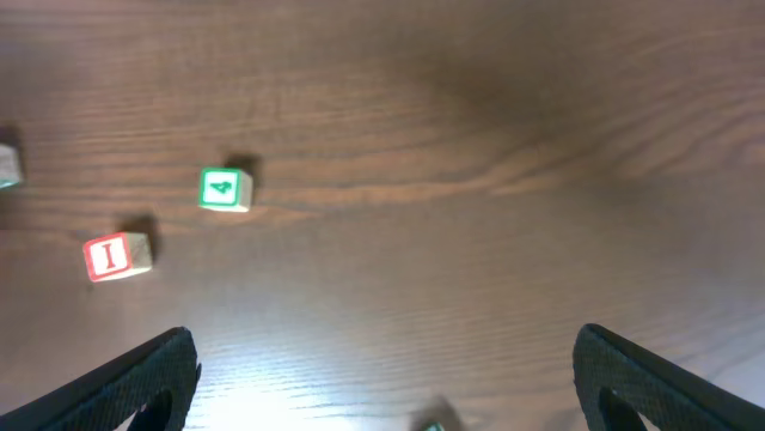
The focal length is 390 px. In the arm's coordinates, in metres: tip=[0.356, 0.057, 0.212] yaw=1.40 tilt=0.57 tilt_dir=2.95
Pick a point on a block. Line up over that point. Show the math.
Block: at (117, 253)
Where the gripper would land: (376, 296)
Error right in the picture ≈ -0.193 m
Error up in the picture ≈ 0.033 m
Picture right, in the arm's axes = (cos(yaw), sin(yaw)) = (cos(1.40), sin(1.40)) = (0.170, 0.985)
Picture up, in the arm's axes = (-sin(yaw), cos(yaw)) = (-0.985, 0.170)
Move = error right * picture right + error up * picture up = -0.193 * (0.170, 0.985) + 0.033 * (-0.985, 0.170) = (-0.065, -0.184) m
New position = tip + move = (0.356, 0.057) + (-0.065, -0.184) = (0.291, -0.127) m
Distance to move = sqrt((-0.065)^2 + (-0.184)^2) = 0.195 m
Already lined up (within 0.02 m)? 0.195 >= 0.02, so no
